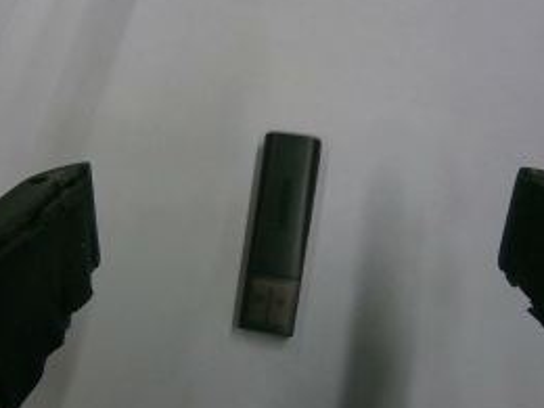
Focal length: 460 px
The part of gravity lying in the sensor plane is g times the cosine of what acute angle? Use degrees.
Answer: 74
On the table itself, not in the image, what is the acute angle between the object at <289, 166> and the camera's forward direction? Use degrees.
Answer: 9
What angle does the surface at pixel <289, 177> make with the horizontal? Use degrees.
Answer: 1
